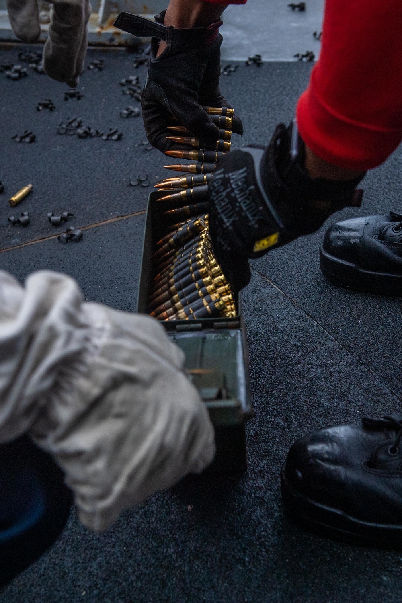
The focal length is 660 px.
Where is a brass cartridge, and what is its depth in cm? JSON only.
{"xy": [196, 155], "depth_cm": 84.0}
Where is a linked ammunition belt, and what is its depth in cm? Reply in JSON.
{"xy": [191, 237], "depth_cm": 80.4}
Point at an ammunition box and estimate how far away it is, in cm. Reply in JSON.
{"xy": [207, 353], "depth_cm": 62.0}
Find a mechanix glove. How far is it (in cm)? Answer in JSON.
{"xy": [268, 201], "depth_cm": 58.5}
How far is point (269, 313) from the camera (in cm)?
86.2
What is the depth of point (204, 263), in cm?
76.3
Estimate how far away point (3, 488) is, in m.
0.520
